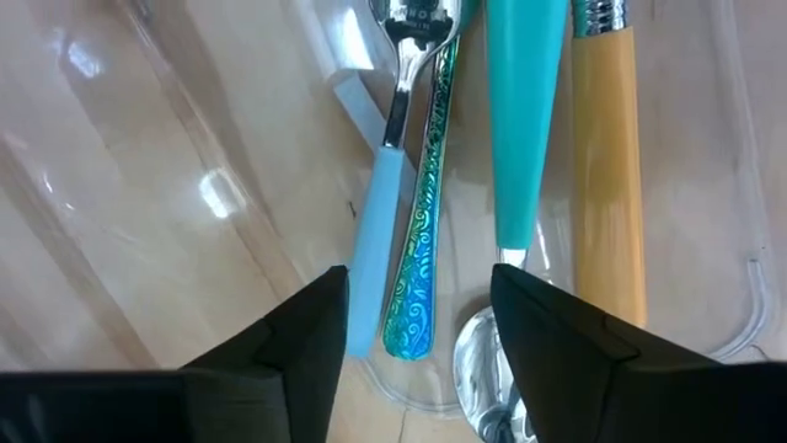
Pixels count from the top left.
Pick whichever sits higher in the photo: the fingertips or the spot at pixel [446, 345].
the fingertips
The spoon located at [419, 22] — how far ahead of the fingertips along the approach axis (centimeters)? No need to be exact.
roughly 2 centimeters
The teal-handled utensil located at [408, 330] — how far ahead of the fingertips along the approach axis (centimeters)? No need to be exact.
roughly 3 centimeters
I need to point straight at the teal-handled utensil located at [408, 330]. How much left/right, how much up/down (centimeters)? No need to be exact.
left 0 centimeters, then down 3 centimeters
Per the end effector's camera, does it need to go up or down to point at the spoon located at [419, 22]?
up
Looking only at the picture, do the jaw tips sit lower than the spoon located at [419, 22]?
yes
